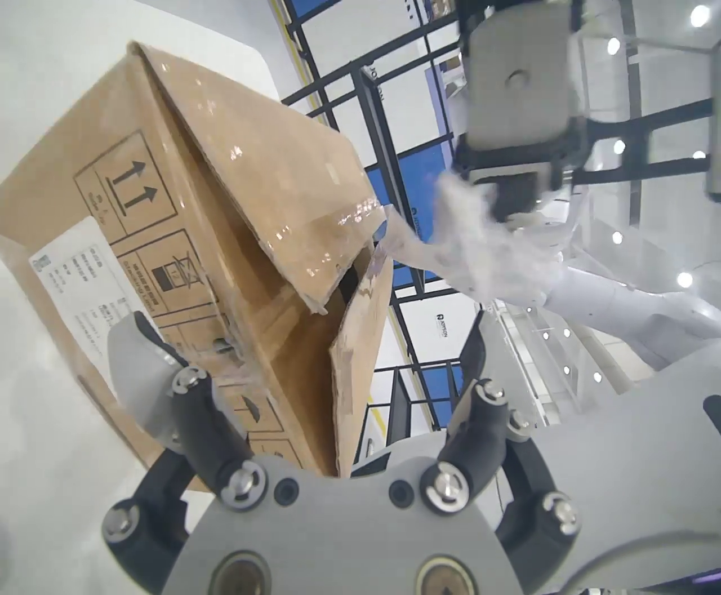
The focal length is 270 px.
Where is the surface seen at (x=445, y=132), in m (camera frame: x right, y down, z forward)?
(0.914, -1.527, 2.373)

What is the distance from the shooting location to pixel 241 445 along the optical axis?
71 millimetres

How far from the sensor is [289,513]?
0.05 m

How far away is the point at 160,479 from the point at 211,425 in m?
0.03

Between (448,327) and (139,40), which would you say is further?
(448,327)

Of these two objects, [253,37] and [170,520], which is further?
[253,37]

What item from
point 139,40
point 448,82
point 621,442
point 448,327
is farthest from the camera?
point 448,327

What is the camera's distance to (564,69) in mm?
91

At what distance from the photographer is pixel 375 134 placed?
0.78m

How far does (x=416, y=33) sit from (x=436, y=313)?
2.85 metres

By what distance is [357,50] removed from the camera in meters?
2.25

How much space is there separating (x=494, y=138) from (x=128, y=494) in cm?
31.4

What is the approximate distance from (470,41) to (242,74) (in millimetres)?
489

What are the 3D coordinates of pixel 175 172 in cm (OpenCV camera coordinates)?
(-6.6, -5.0, 10.2)

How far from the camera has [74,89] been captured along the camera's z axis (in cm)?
19.2

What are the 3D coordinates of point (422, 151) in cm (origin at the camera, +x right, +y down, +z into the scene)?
(72.1, -139.9, 246.1)

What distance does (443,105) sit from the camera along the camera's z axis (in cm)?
227.5

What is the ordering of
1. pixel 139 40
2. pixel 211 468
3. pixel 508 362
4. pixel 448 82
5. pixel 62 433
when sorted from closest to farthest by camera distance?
pixel 211 468, pixel 508 362, pixel 62 433, pixel 139 40, pixel 448 82

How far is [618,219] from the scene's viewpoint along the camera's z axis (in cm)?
349.5

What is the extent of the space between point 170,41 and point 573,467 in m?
0.73

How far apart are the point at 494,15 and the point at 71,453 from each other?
12.79 inches

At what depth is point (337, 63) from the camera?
2.34 m

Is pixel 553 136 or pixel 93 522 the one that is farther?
pixel 93 522
